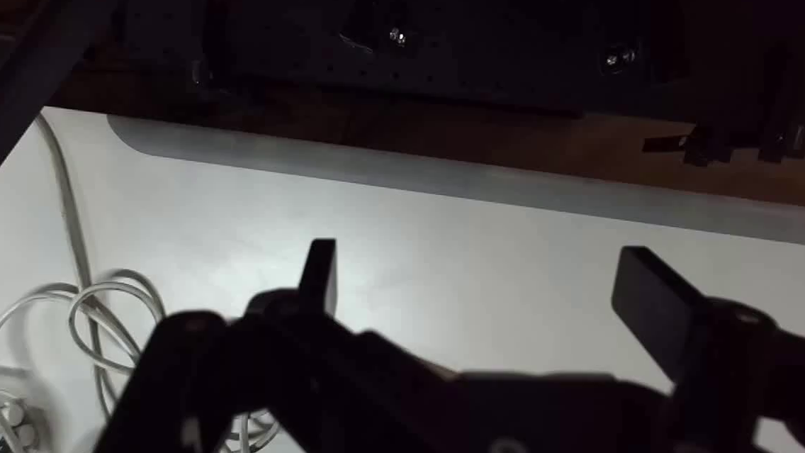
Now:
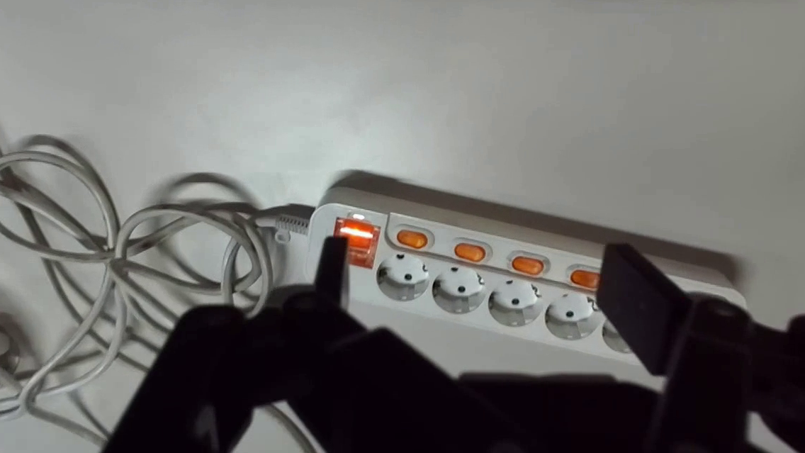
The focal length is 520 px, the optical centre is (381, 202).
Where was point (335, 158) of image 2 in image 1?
[351, 323]
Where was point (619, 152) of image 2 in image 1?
[556, 351]
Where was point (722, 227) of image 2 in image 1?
hidden
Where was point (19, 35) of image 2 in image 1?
[137, 199]
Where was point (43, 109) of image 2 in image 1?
[137, 252]
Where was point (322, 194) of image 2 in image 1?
hidden
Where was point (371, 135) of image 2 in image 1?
[381, 311]
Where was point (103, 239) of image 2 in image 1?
hidden
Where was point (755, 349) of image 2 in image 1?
on the gripper
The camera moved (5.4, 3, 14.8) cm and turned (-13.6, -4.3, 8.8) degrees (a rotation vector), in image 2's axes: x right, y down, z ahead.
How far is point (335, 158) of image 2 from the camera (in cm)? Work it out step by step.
In image 1: (351, 323)
Lens distortion: small
Corrected for the turn = (351, 323) rotated by (13.6, 4.3, -8.8) degrees = (399, 198)
Parallax in x = 399 - 335 = 64 px
Pixels from centre = 399 - 381 = 18 px
Depth = (focal length * move right - pixels from centre * move ahead) / parallax = (520 * 5.4 - 18 * 14.8) / 64 = (2808 - 266.4) / 64 = 2541.6 / 64 = 39.7 cm
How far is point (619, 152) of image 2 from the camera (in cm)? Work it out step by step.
In image 1: (556, 351)
Lens distortion: small
Corrected for the turn = (556, 351) rotated by (13.6, 4.3, -8.8) degrees = (606, 196)
Parallax in y = 196 - 152 = 44 px
Pixels from centre = 196 - 202 = -6 px
Depth = (focal length * move down - pixels from centre * move ahead) / parallax = (520 * 3 - (-6) * 14.8) / 44 = (1560 - (-88.8)) / 44 = 1648.8 / 44 = 37.5 cm
